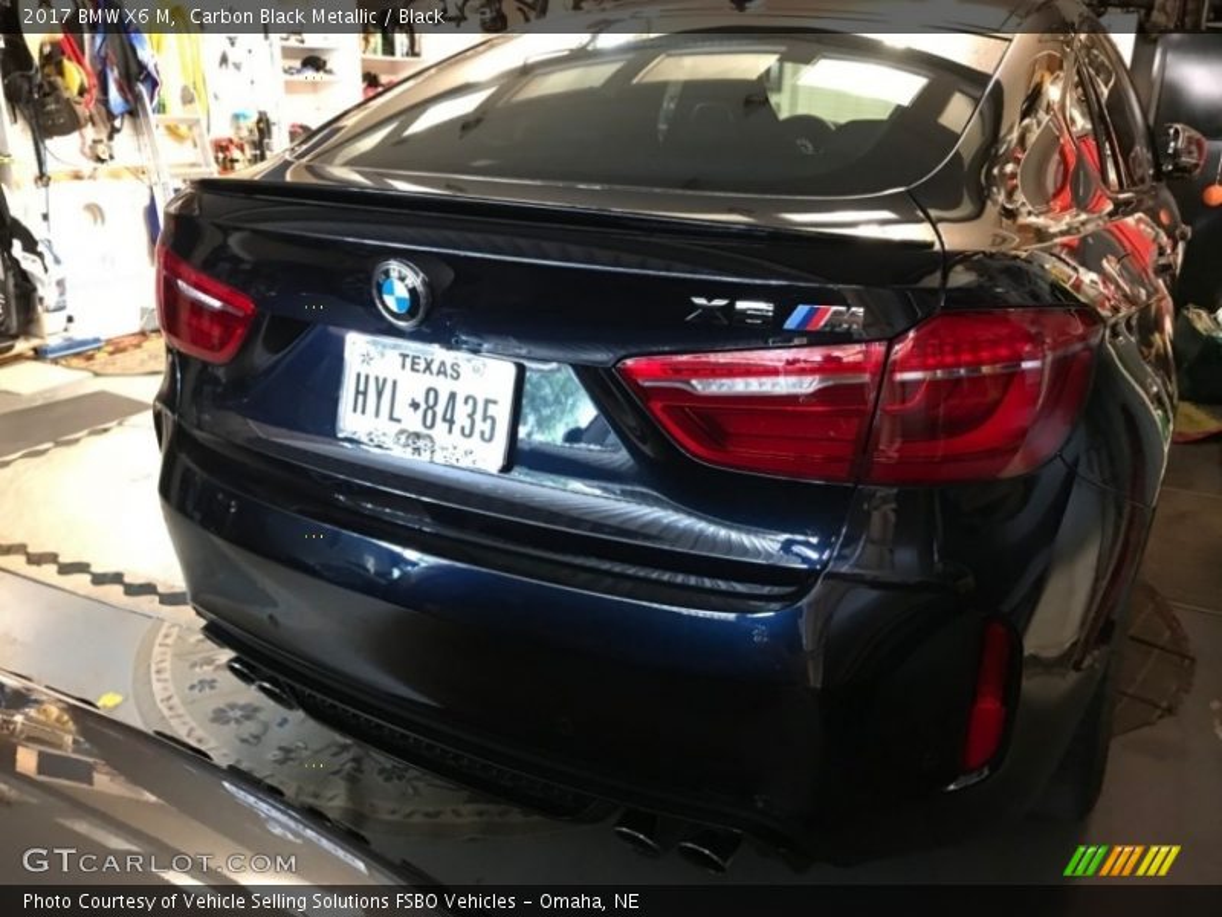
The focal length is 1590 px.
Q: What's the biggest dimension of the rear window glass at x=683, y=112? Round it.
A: 4 ft.
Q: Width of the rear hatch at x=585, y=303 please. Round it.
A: About 4 ft.
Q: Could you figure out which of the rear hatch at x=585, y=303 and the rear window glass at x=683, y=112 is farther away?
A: the rear window glass
